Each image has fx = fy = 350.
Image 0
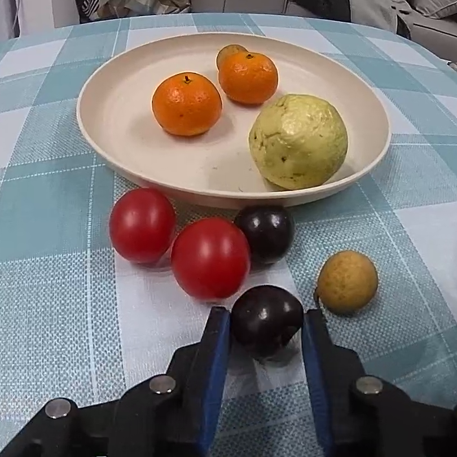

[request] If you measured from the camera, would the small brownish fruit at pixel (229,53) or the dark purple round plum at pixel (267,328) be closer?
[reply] The dark purple round plum.
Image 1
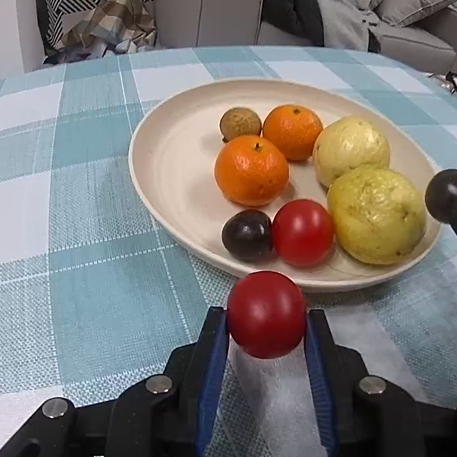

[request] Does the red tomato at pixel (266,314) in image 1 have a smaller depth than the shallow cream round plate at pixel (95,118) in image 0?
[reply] Yep.
